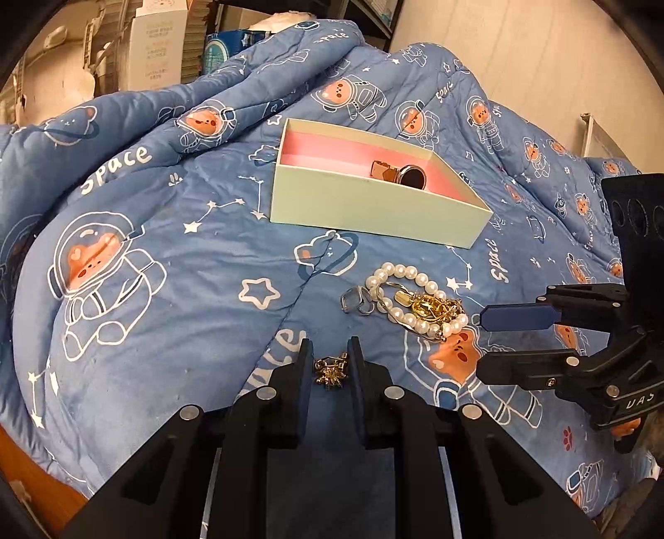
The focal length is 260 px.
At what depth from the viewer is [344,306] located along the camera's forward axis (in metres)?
0.149

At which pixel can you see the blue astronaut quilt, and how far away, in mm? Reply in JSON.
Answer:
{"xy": [166, 249], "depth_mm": 133}

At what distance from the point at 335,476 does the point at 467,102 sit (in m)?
0.597

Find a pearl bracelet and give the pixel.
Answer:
(409,299)

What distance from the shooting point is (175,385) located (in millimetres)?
88

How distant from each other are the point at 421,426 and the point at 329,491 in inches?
2.04

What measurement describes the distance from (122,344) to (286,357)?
8.3cm

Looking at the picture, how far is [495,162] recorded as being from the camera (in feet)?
1.454

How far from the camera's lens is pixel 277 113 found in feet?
0.965

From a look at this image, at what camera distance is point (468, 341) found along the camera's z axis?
148 millimetres

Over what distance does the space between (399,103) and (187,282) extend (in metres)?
0.404

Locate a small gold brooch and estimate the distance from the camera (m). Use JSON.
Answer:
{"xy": [331, 369], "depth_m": 0.114}

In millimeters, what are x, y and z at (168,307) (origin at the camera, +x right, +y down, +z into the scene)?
(-83, 14, 110)

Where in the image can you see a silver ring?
(355,301)

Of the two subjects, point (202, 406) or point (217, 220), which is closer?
point (202, 406)

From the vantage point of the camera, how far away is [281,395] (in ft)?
0.261

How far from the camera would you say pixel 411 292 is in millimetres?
171

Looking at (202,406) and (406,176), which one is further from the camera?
(406,176)

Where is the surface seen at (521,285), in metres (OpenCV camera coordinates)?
(0.203, 0.006, 0.216)

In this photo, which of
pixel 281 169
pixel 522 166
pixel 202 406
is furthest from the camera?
pixel 522 166

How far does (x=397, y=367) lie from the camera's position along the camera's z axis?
0.126 meters
